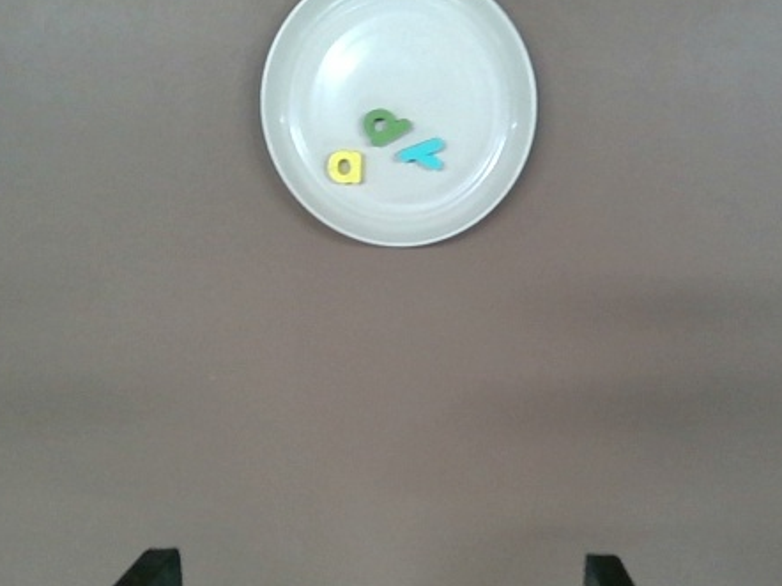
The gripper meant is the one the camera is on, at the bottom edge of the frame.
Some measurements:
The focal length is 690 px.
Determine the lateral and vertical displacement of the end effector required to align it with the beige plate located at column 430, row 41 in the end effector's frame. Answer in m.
It's 0.012 m right and 0.222 m up in the gripper's frame.
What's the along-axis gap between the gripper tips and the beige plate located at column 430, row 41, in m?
About 0.362 m.
